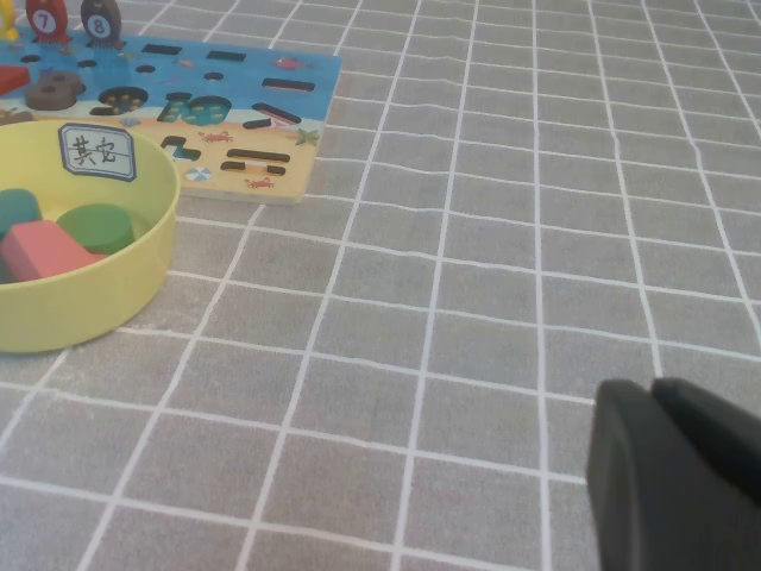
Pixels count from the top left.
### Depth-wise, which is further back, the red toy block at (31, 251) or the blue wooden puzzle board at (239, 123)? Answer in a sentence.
Ranking the red toy block at (31, 251) and the blue wooden puzzle board at (239, 123) by depth, the farther comes out as the blue wooden puzzle board.

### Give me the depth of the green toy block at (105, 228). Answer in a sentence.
The green toy block at (105, 228) appears at a camera distance of 33.1 centimetres.

